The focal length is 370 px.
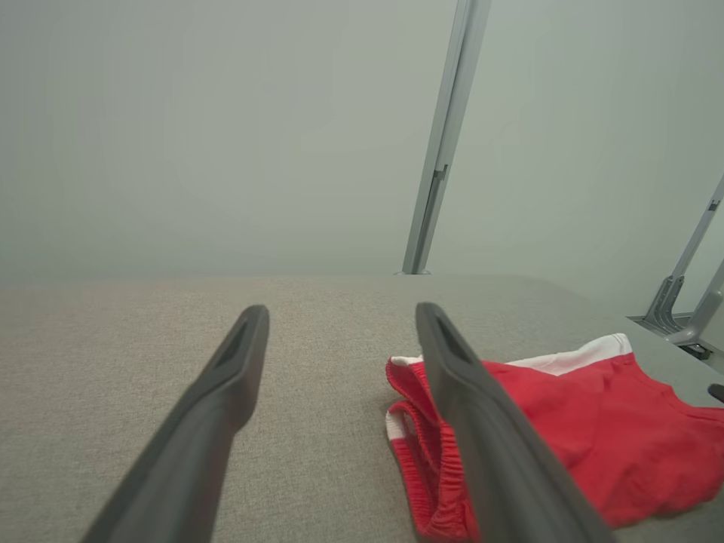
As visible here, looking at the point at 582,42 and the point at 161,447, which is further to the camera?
the point at 582,42

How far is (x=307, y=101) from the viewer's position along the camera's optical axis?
0.686 metres

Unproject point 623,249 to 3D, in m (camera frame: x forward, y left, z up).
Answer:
(1.118, -0.774, 0.066)

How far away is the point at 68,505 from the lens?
0.185 metres

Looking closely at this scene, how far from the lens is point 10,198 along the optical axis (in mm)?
587

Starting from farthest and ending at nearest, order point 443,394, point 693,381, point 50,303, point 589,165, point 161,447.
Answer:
point 589,165 > point 693,381 > point 50,303 > point 443,394 > point 161,447

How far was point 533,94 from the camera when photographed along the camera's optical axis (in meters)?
0.816

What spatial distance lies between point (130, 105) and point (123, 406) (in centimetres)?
54.8

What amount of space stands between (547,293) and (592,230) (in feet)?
1.947

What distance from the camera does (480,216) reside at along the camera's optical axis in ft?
3.021

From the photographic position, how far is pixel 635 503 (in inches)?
9.32

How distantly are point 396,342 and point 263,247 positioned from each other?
1.574ft

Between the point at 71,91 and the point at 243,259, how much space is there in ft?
1.282

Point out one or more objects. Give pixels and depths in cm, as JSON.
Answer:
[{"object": "waistband", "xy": [429, 461], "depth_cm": 22.6}]

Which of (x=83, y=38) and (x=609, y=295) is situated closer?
(x=83, y=38)

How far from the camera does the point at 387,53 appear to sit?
69.5 cm

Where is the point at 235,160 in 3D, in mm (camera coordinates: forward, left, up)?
(685, 234, 206)

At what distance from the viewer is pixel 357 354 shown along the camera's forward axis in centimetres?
34.5
